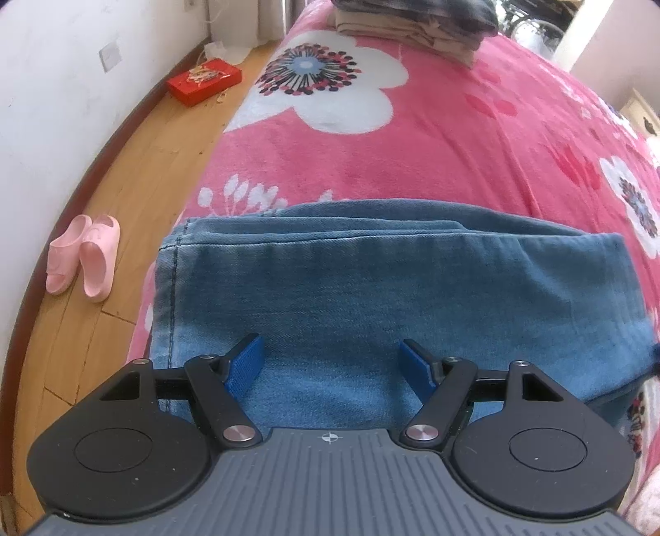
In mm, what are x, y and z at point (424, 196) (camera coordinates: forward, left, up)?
(242, -76, 62)

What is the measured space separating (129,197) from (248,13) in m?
0.950

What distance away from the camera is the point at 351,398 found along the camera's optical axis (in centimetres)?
14.3

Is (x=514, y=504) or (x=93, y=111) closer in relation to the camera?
(x=514, y=504)

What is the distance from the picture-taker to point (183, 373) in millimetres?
87

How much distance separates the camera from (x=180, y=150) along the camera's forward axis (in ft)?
2.752

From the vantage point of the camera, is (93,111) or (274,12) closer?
(93,111)

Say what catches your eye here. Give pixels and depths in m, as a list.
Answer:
- red box [204,81]: 0.913 m
- wood floor [136,164]: 0.799 m
- bed [433,136]: 0.278 m
- folded jeans [392,288]: 0.174 m

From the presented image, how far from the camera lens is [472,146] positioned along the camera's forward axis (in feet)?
0.924

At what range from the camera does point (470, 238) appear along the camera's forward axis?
7.21 inches

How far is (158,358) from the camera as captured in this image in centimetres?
13.4

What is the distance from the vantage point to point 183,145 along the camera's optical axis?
0.847 m

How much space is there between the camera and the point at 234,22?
0.986 m

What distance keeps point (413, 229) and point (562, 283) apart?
14.2 cm

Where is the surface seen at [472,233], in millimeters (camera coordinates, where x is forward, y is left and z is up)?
(184, -90, 25)

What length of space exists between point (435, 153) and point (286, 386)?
0.793 ft

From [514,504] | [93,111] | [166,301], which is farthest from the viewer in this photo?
[93,111]

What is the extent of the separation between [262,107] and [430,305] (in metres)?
0.251
